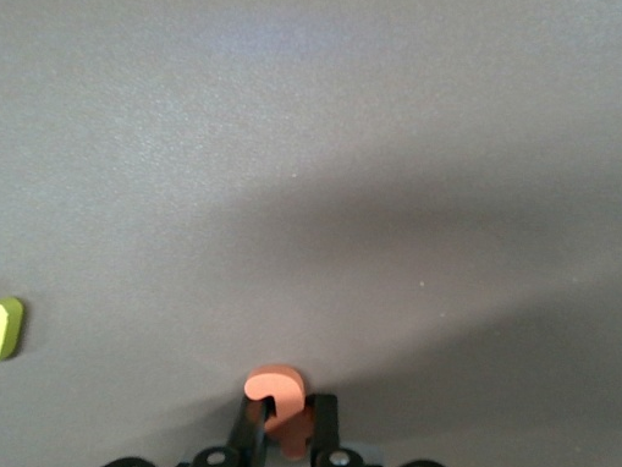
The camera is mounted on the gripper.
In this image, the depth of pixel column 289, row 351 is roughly 15 centimeters.
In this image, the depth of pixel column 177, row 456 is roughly 16 centimeters.
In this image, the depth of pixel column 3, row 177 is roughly 15 centimeters.
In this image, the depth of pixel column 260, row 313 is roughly 15 centimeters.
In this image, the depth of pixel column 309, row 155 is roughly 15 centimeters.
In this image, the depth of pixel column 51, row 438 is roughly 16 centimeters.
